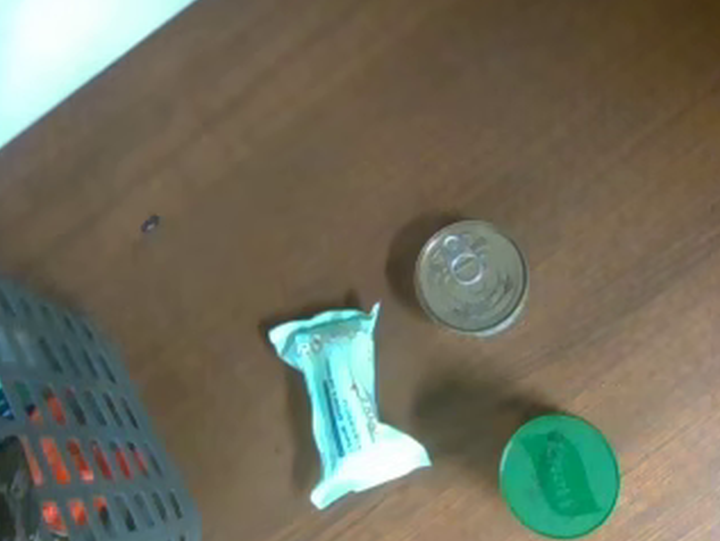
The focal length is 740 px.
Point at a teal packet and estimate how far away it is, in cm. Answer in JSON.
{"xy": [371, 453], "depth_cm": 45.6}
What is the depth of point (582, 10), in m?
0.565
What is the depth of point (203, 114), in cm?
59.8
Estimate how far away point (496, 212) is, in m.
0.534
